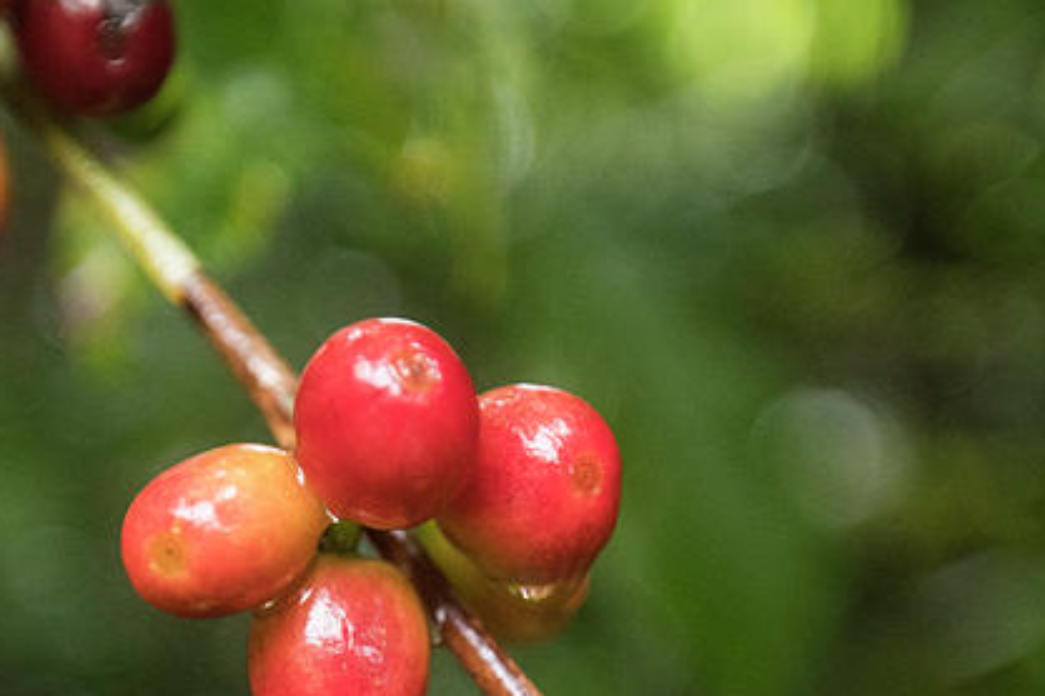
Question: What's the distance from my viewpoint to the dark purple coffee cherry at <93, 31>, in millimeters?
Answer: About 157 mm from the camera.

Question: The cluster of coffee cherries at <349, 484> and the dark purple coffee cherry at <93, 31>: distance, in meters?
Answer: About 0.049 m apart.

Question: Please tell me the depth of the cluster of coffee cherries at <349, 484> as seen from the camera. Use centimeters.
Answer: It's roughly 13.0 cm from the lens.

